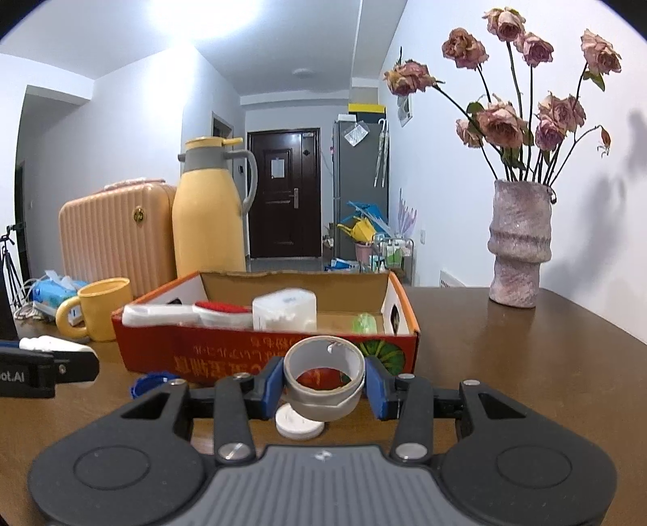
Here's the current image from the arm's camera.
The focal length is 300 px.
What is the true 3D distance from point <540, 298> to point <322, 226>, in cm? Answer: Around 425 cm
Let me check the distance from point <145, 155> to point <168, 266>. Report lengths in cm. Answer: Around 269 cm
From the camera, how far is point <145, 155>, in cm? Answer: Around 236 cm
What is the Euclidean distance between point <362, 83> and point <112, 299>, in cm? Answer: Around 389 cm
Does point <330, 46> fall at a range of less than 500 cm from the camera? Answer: Yes
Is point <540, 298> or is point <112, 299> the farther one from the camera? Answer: Point <540, 298>
